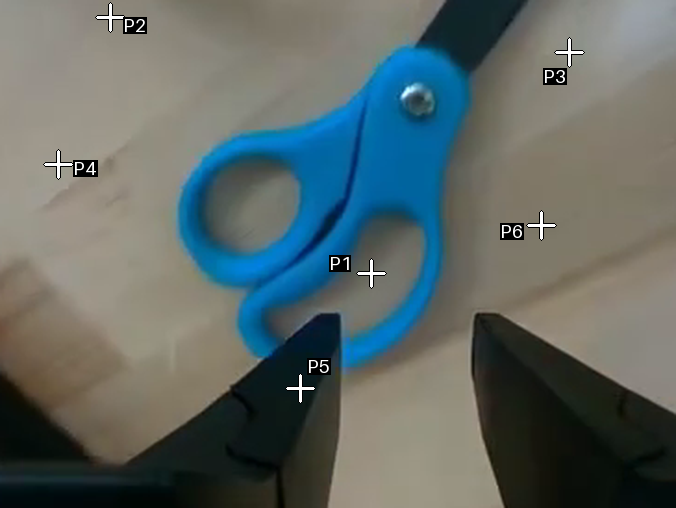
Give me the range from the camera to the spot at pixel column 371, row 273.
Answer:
13.2 cm
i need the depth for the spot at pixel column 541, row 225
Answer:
12.1 cm
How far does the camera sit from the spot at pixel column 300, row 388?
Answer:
7.6 cm
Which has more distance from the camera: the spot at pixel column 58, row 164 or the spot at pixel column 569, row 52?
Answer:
the spot at pixel column 58, row 164
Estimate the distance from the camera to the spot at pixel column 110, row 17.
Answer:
11.3 cm
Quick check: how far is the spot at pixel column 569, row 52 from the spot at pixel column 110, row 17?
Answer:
8.5 cm
